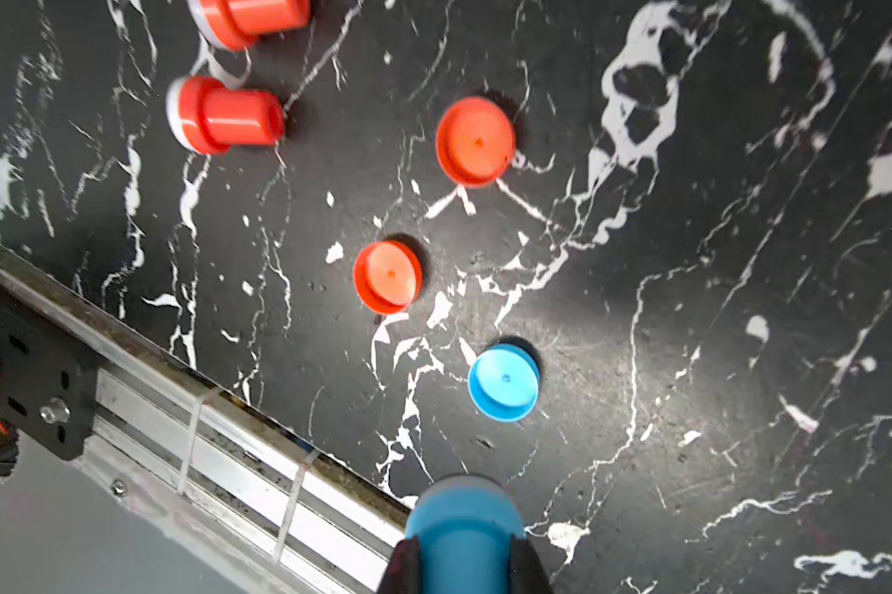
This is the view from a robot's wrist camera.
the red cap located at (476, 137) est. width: 27mm
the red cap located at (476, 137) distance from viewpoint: 160mm
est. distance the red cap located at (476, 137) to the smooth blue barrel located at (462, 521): 114mm
